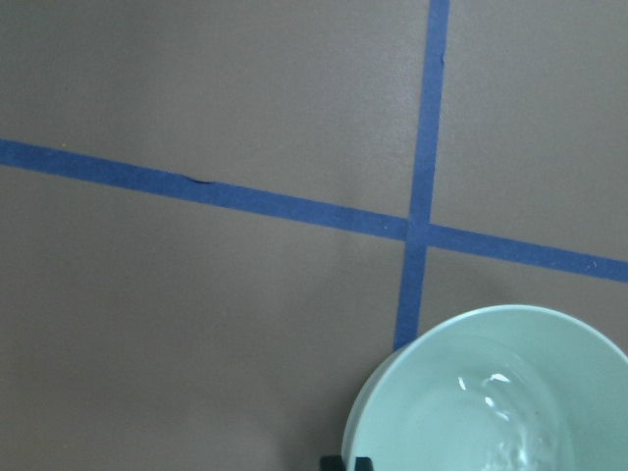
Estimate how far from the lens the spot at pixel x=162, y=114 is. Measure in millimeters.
That's 187mm.
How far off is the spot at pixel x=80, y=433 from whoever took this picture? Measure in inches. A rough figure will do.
The depth is 7in.
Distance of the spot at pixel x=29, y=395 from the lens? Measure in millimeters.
Roughly 168mm.
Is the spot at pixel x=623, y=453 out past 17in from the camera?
no
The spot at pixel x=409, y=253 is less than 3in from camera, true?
no
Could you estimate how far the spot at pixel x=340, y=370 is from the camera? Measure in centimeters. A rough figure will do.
Looks like 19cm.
